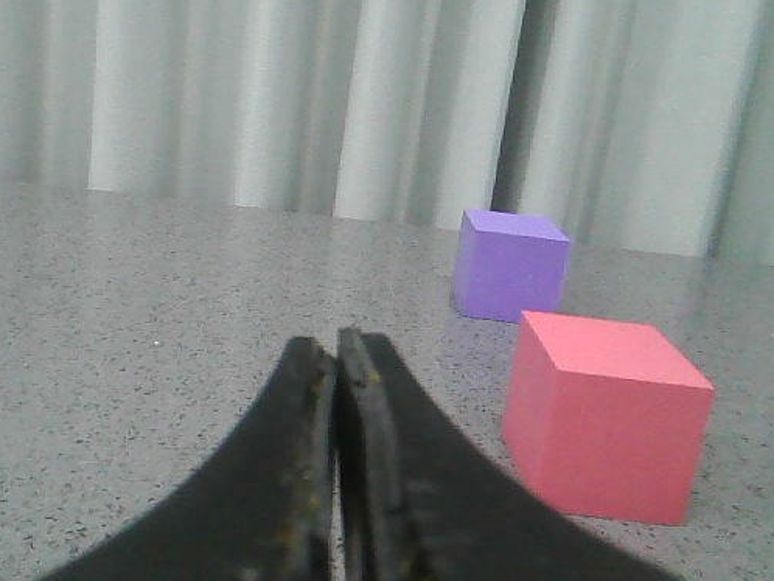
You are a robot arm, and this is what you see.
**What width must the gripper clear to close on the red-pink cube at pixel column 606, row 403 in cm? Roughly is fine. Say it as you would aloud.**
Eight centimetres

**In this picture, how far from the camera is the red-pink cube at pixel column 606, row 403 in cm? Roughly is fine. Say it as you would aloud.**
Twenty-nine centimetres

